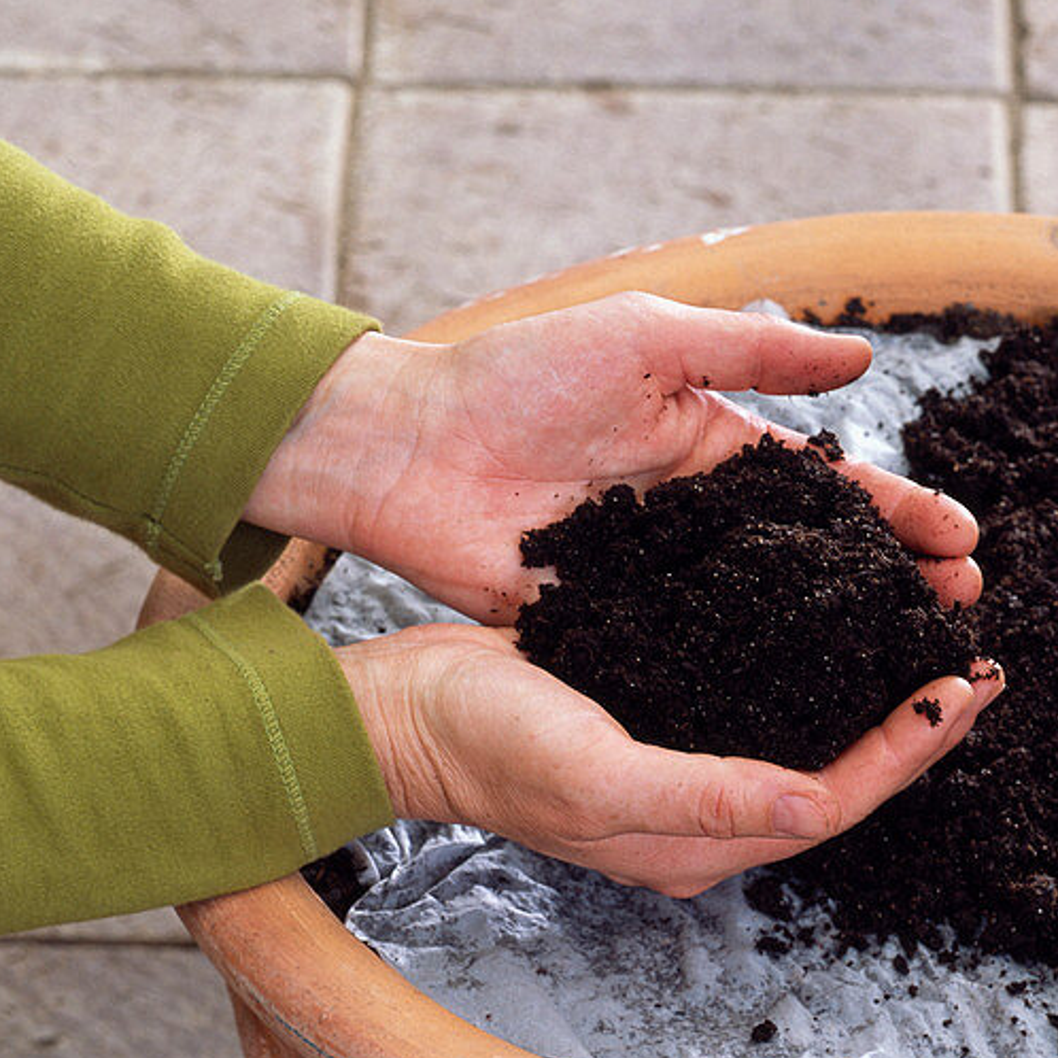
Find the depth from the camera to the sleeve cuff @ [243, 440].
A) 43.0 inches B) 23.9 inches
A
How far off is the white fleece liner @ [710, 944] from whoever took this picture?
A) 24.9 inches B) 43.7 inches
B
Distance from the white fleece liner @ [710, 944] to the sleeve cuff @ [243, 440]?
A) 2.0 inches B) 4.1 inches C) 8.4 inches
C
